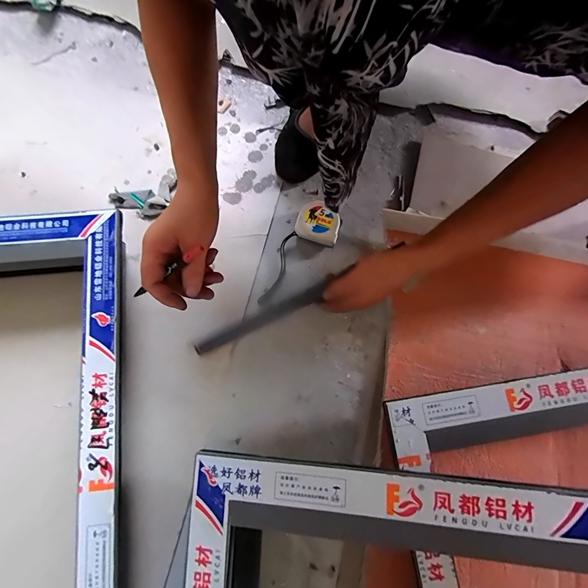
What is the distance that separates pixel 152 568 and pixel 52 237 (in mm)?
460

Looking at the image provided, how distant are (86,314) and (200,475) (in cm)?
24.3

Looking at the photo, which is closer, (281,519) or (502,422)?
(281,519)

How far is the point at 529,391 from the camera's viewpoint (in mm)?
374

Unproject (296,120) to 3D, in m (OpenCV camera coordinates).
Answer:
(0.004, -0.289, 0.495)

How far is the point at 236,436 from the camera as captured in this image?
0.430 metres

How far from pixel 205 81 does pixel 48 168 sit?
356mm

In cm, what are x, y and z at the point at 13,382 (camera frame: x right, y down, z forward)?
(-45.3, 14.3, 47.9)

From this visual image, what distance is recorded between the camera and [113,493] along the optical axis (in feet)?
1.113

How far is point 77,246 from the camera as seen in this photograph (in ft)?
1.295

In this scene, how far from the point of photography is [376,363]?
1.507ft

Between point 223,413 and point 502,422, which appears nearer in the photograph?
point 502,422

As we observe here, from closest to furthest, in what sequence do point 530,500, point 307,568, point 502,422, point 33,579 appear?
point 530,500
point 502,422
point 307,568
point 33,579

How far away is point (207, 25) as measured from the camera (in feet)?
1.049

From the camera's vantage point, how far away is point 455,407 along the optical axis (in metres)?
0.368

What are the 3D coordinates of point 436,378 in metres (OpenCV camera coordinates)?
(0.214, 0.126, 0.445)

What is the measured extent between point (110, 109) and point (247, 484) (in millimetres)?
635

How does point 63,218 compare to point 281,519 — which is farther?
point 63,218

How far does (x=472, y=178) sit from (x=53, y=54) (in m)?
0.807

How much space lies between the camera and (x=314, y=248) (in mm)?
496

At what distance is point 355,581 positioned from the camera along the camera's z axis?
396 mm

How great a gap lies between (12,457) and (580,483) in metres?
0.852

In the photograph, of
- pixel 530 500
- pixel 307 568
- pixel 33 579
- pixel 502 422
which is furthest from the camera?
pixel 33 579
